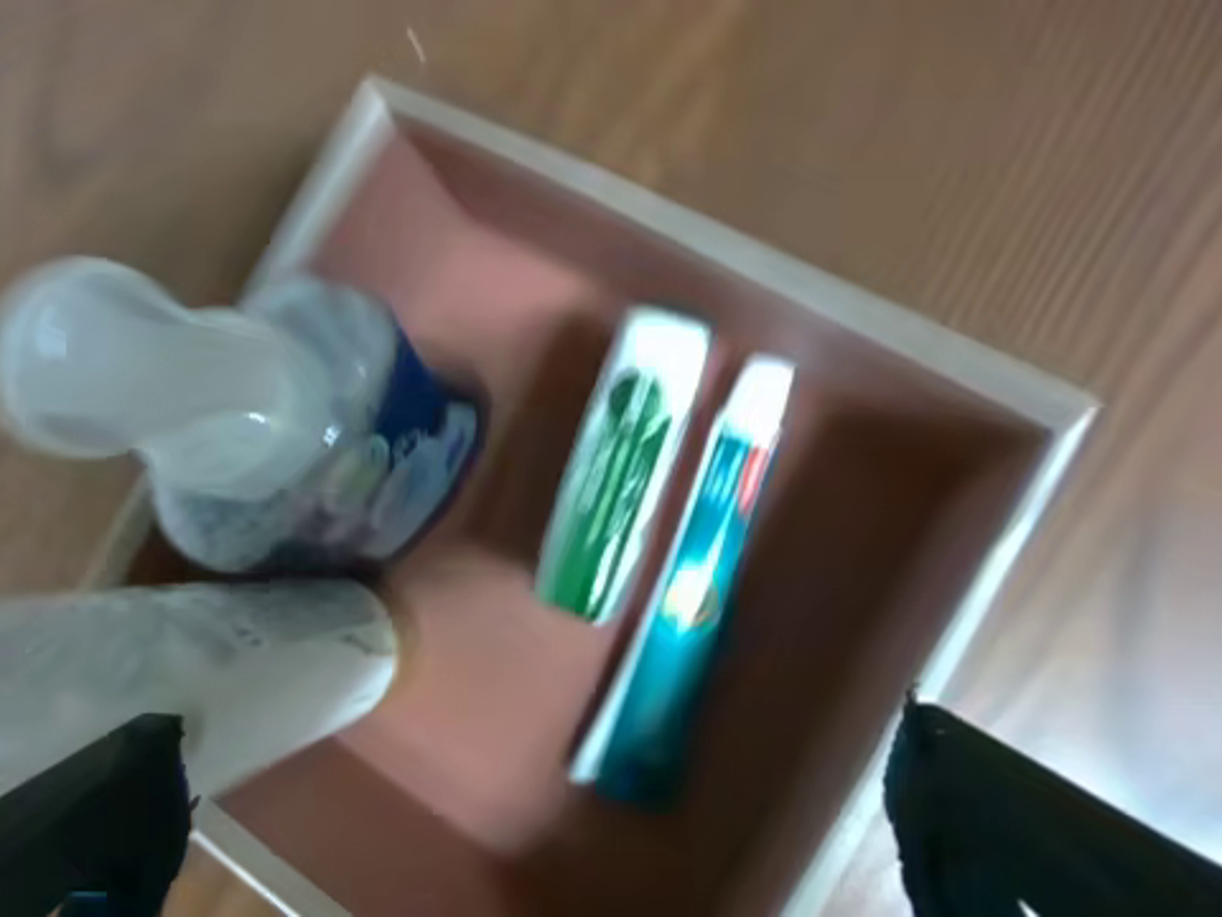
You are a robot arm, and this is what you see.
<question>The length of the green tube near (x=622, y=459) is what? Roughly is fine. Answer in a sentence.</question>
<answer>A ruler laid along the green tube near (x=622, y=459) would read about 9 cm.</answer>
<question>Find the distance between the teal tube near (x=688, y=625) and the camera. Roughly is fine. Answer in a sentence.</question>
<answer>The teal tube near (x=688, y=625) appears at a camera distance of 26 cm.</answer>
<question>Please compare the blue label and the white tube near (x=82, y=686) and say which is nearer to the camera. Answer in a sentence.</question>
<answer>Depth-wise, of the blue label and the white tube near (x=82, y=686), the nearer is the white tube.</answer>
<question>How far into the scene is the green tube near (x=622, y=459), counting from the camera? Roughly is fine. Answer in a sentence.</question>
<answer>In this image, the depth of the green tube near (x=622, y=459) is roughly 23 cm.</answer>
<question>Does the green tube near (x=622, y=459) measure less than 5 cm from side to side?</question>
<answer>yes</answer>
